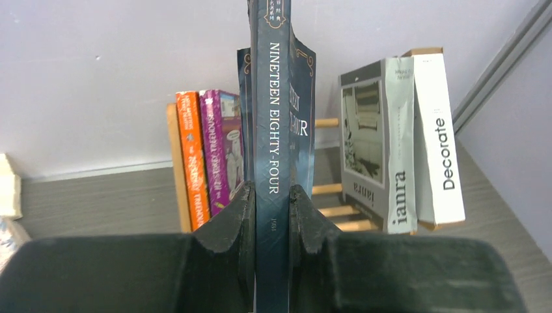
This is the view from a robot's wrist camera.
* **nearer of the spot at (124, 85) and the spot at (125, 18):** the spot at (125, 18)
* **greater camera distance (the spot at (95, 137), the spot at (30, 276)):** the spot at (95, 137)
* **estimated 3D distance, the spot at (30, 276) to the spot at (124, 85):** 0.472 metres
* **the spot at (306, 137) distance to camera:** 0.179 metres
* **the spot at (46, 225) depth value:** 0.481 metres
* **the spot at (232, 289) distance from lens:** 0.057 metres
